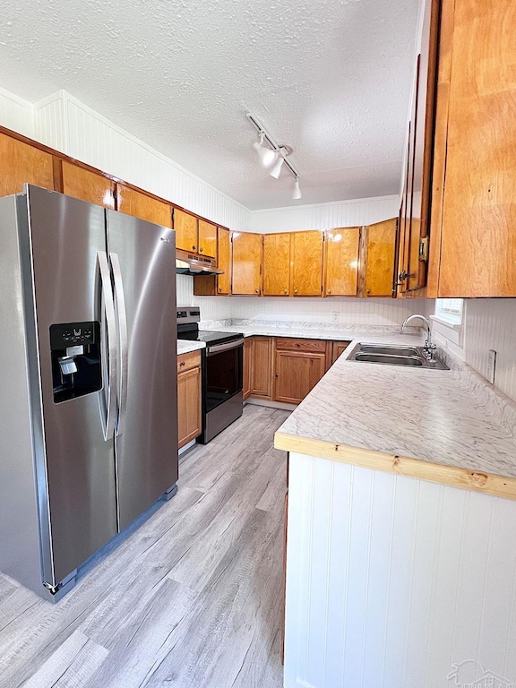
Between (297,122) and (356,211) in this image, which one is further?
(356,211)

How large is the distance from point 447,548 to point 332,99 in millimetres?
2389

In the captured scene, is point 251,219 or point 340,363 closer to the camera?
point 340,363

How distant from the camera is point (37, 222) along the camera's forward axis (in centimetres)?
114

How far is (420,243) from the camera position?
79 cm

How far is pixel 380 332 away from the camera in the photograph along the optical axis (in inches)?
150

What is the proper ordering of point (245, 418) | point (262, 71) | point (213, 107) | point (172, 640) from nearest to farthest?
point (172, 640) < point (262, 71) < point (213, 107) < point (245, 418)

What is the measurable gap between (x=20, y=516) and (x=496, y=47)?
2.23m

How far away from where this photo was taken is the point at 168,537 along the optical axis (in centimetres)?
173

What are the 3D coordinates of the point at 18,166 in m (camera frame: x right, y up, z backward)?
(-1.29, 0.96, -1.52)

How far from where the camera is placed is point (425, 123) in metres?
0.77

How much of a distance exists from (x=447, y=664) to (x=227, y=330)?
3509 millimetres

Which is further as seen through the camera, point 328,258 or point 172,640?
point 328,258

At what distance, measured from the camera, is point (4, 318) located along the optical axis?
1232 mm

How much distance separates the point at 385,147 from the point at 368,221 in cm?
138

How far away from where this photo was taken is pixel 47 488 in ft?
4.17

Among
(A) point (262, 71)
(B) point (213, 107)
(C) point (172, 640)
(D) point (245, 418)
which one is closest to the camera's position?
(C) point (172, 640)

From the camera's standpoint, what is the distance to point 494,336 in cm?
127

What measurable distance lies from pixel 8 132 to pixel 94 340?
3.94ft

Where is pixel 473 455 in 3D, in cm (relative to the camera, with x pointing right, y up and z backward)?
(55, -28, -80)

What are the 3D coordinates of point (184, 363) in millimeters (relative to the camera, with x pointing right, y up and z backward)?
(-595, -149, -2407)

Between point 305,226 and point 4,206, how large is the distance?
140 inches

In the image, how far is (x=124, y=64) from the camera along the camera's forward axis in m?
1.57
